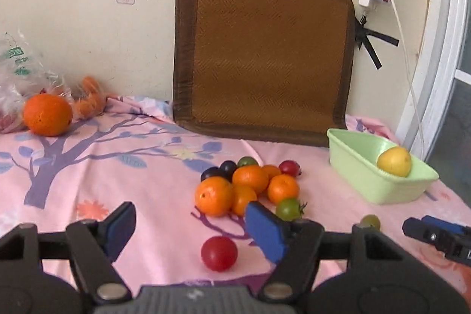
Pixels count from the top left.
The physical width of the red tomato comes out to twenty-nine millimetres.
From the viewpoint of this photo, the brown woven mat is five hundred twelve millimetres away.
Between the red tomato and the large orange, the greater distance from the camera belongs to the large orange.
